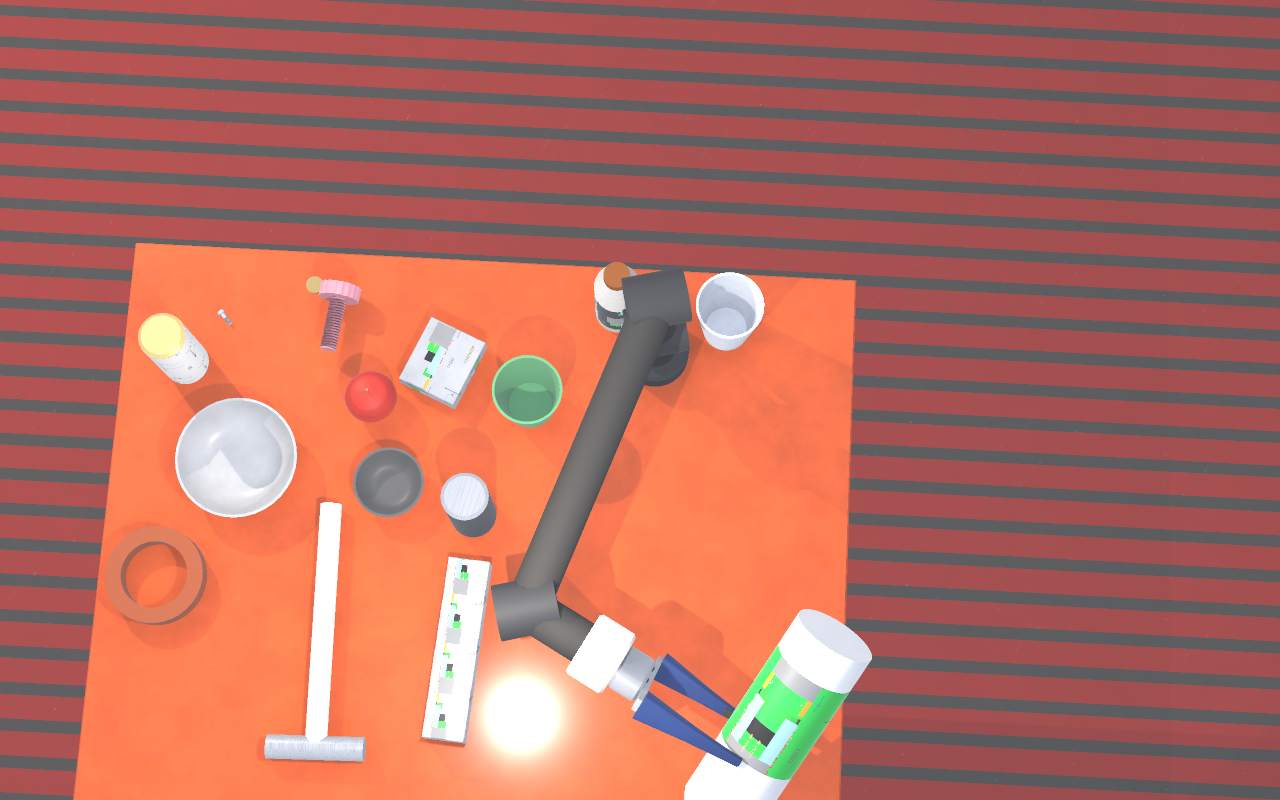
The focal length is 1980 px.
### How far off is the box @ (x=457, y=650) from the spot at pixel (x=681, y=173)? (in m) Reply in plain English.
1.16 meters

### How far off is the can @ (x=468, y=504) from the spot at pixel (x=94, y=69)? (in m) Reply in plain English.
1.39 meters

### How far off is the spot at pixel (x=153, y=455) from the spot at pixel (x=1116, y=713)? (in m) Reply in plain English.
1.50 meters

